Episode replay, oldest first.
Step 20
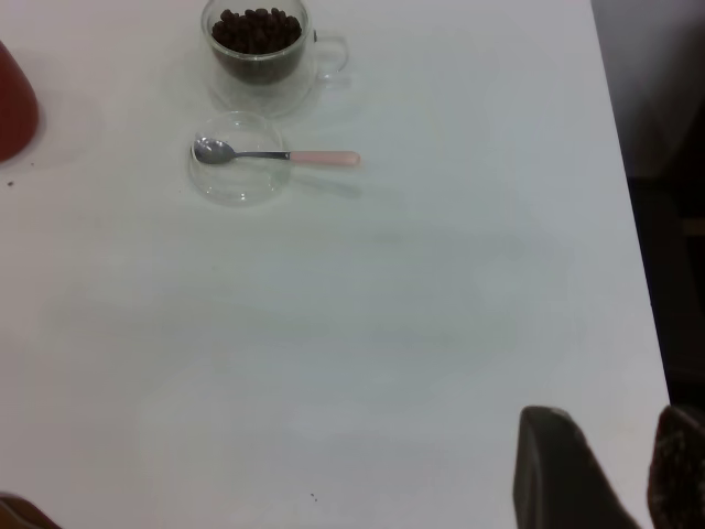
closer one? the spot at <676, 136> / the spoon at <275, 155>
The spoon at <275, 155>.

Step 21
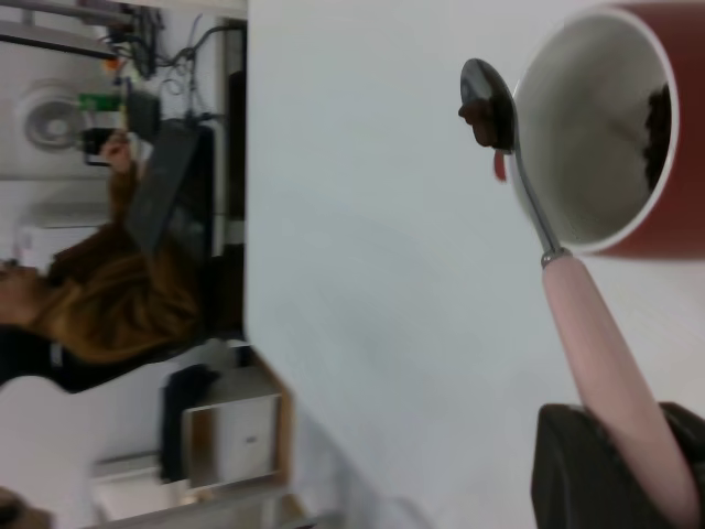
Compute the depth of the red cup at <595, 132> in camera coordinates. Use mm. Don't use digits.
Two hundred fifty millimetres.

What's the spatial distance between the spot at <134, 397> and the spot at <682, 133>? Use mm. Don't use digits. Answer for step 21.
Three thousand sixty-six millimetres.

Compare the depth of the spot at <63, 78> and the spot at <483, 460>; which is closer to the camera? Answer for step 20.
The spot at <483, 460>.

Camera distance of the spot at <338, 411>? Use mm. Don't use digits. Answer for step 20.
Four hundred sixty-four millimetres.

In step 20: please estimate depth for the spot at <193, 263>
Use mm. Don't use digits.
Five hundred ten millimetres.

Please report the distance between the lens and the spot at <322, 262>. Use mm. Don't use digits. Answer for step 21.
Six hundred forty millimetres.

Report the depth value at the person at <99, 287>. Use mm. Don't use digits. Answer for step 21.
One thousand seven hundred seventy-six millimetres.

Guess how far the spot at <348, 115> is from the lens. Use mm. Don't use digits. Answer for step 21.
Five hundred sixty-five millimetres.

